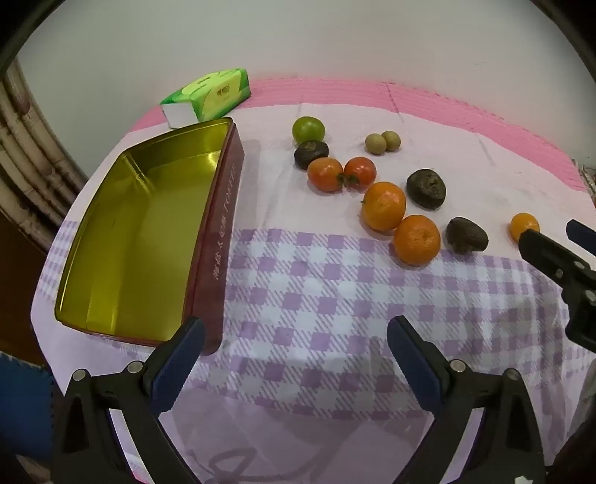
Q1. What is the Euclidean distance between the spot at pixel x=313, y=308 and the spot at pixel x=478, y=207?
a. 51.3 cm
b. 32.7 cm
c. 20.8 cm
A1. c

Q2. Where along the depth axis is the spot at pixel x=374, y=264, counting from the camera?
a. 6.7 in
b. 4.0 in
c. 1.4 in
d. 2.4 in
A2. a

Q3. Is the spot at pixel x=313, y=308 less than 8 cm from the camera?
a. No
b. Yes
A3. a

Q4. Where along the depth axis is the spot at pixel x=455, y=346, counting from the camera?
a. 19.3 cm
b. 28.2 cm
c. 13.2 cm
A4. c

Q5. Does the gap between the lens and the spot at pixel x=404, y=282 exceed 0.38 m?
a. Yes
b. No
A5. b

